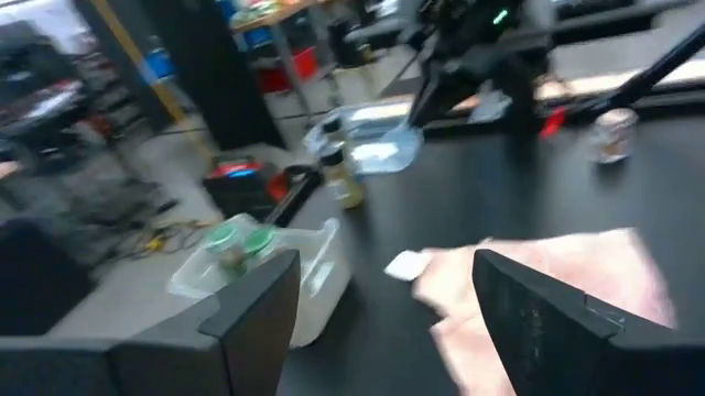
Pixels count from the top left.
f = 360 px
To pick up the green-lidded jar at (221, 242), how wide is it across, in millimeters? about 37 mm
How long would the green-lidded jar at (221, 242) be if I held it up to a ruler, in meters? about 0.058 m
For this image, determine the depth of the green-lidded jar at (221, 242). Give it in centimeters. about 43.1 cm
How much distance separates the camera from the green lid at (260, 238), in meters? about 0.406 m
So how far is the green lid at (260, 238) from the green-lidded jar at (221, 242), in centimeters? about 6.0 cm
